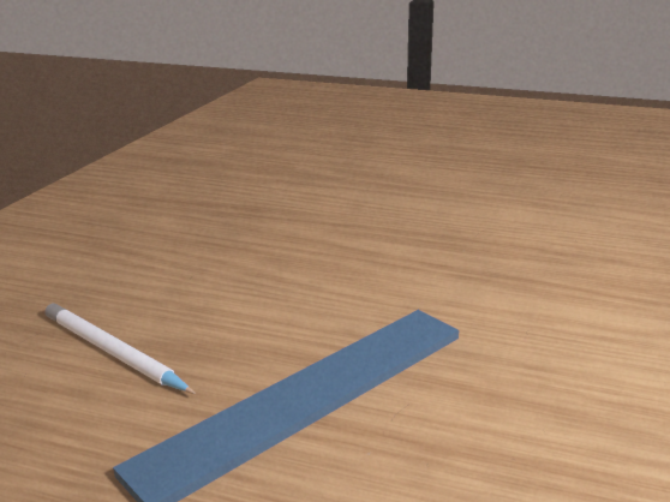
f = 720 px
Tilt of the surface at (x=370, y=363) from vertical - 90 deg
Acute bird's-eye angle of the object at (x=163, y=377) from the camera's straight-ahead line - 49 deg
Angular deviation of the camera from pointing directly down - 64 deg
